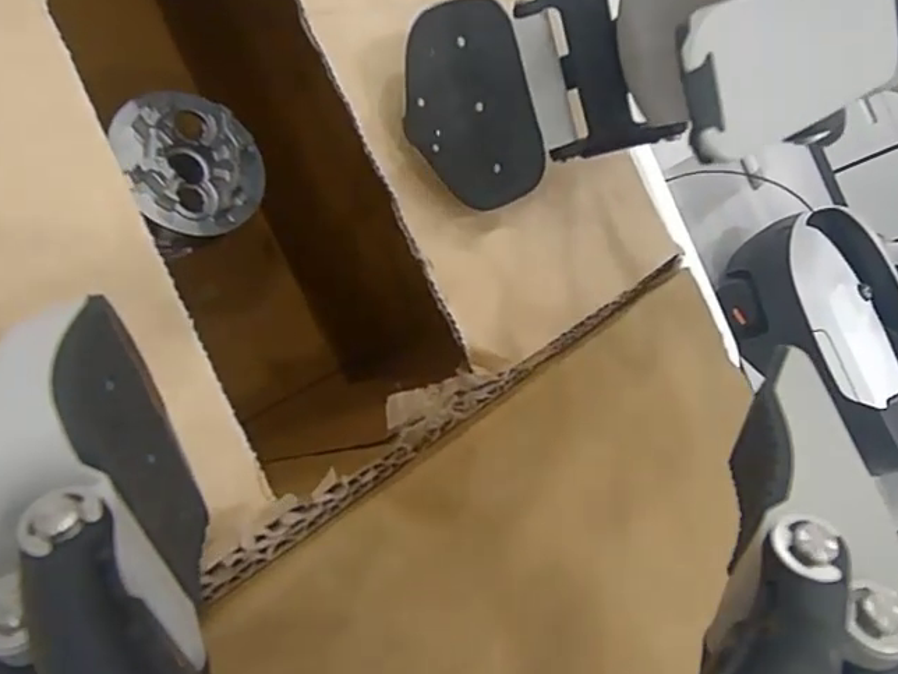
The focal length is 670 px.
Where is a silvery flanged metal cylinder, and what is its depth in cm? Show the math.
Position in the image: (195, 170)
Opposite edges: (156, 93), (224, 233)
Span in the image = sqrt((224 - 156)^2 + (233 - 93)^2) = 156 px
Actual span: about 5.9 cm
Depth = focal length * actual span / span in the image = 670 * 5.9 / 156 = 25.3 cm
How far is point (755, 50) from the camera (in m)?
0.090
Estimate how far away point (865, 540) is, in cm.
8.5
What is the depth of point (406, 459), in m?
0.160
